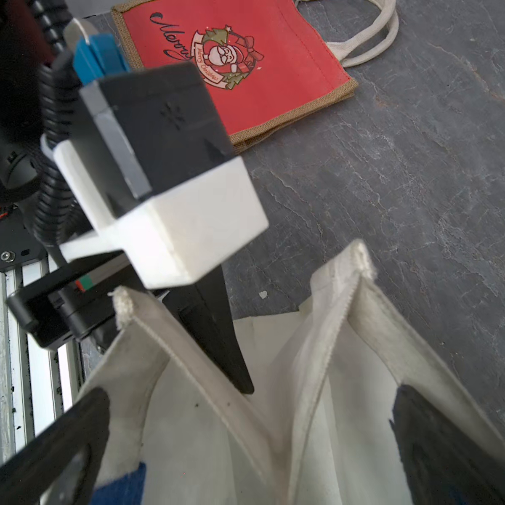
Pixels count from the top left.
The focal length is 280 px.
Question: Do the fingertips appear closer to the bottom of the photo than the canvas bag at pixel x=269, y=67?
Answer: yes

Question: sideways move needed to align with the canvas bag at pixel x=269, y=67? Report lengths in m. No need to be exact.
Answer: 0.03 m right

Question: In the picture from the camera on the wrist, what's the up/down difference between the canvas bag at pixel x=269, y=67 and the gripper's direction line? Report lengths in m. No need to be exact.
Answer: 0.12 m up

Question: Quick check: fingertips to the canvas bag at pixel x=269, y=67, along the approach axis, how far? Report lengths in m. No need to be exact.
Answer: 0.38 m

